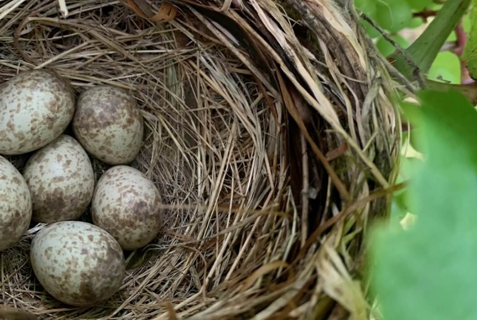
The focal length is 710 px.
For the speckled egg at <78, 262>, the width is 1 in.
